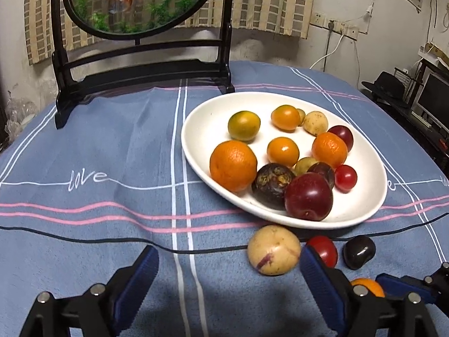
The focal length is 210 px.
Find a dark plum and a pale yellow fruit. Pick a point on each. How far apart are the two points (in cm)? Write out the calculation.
Dark plum: at (359, 252), depth ~ 14.9 cm
Pale yellow fruit: at (273, 250), depth ~ 14.2 cm
Gap in the image plane ~ 8.1 cm
Depth gap = 14.9 - 14.2 = 0.7 cm
Distance = sqrt(gap in the image plane**2 + depth gap**2) = sqrt(8.1**2 + 0.7**2) = 8.1 cm
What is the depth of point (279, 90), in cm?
39.1
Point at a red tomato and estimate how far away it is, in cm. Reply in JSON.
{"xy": [324, 249], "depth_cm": 14.5}
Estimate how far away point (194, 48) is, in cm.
85.0
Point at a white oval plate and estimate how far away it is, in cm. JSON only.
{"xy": [201, 125], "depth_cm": 25.4}
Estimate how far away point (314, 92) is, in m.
0.40
